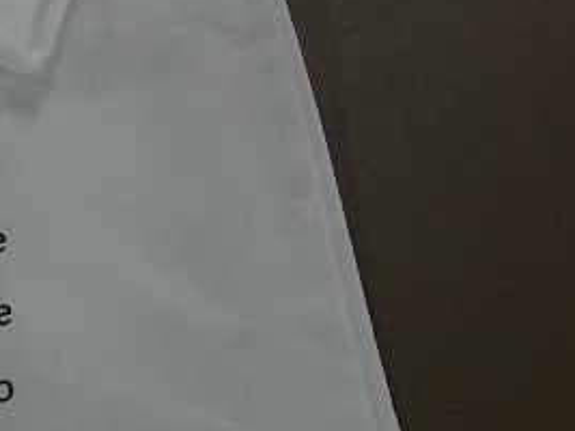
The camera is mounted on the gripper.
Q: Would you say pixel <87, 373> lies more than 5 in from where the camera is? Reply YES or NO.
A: YES
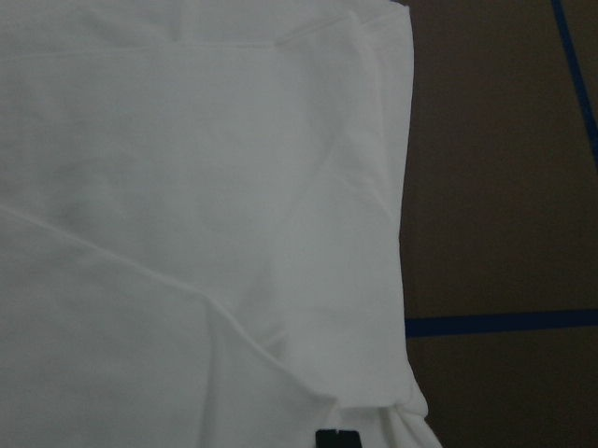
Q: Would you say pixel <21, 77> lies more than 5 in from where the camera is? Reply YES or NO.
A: YES
